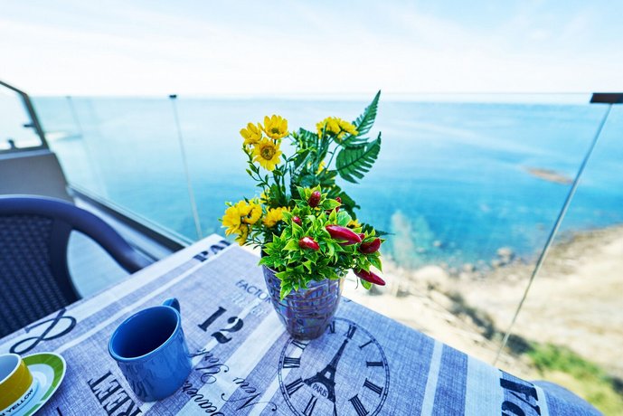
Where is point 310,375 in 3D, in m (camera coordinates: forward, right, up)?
(0.46, 0.00, -0.31)

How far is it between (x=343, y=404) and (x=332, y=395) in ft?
0.07

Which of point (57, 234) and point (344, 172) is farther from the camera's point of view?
point (57, 234)

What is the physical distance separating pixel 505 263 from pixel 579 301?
3207 mm

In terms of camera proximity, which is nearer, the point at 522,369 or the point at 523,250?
the point at 522,369

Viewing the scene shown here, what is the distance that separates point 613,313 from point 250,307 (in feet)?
54.5

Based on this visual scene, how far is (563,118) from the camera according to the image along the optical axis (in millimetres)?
1217

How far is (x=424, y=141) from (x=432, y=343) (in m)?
4.35

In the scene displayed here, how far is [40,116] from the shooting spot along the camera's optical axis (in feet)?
7.08

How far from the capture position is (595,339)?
10172 mm

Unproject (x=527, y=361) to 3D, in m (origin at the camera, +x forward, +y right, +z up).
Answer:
(10.01, 8.48, -6.02)

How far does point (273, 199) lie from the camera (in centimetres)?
48

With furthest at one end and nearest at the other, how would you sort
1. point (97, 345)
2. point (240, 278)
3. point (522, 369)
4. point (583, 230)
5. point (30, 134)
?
point (583, 230) > point (522, 369) > point (30, 134) > point (240, 278) > point (97, 345)

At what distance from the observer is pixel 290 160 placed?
0.46 metres

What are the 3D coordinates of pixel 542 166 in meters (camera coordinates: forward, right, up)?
(8.66, 7.87, 1.40)

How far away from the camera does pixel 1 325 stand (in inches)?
29.1

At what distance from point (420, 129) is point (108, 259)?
3.19 metres

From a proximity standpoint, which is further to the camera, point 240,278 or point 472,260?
point 472,260

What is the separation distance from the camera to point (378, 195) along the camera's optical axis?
2.00 m

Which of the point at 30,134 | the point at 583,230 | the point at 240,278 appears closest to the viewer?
the point at 240,278

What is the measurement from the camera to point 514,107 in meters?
1.09

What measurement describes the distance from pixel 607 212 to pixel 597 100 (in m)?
16.1

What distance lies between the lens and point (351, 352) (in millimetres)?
512
